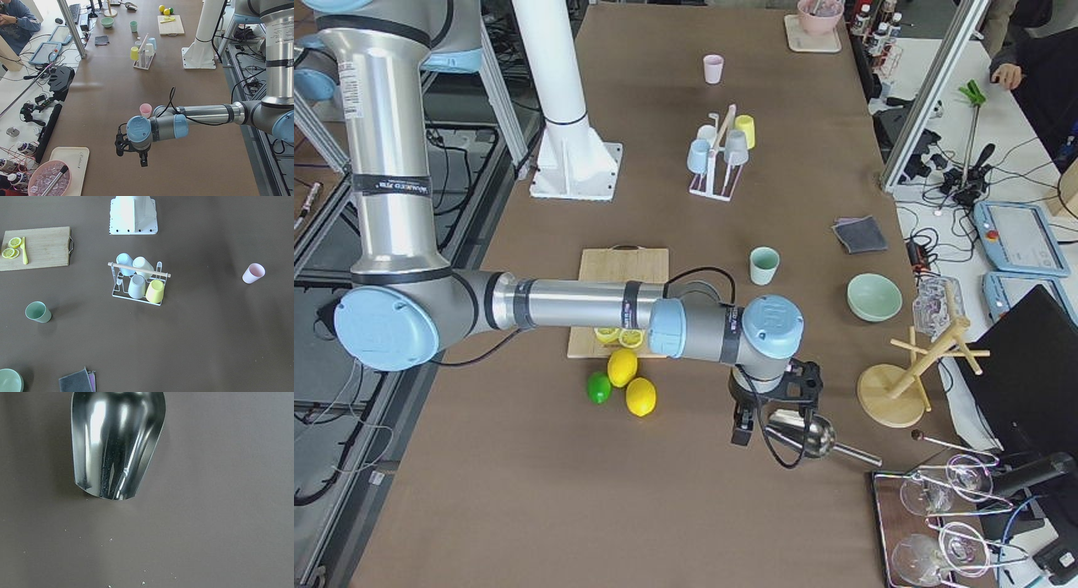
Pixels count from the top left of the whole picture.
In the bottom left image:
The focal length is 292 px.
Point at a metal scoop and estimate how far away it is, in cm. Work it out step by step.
Position in the image: (116, 434)
Endpoints: (71, 419), (164, 419)
Span in pixels = 164 - 71 = 93 px
True span: about 9.5 cm
Depth = focal length * true span / span in pixels = 292 * 9.5 / 93 = 29.8 cm
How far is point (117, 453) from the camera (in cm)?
31.4
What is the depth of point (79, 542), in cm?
33.9
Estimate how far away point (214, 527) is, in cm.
34.0
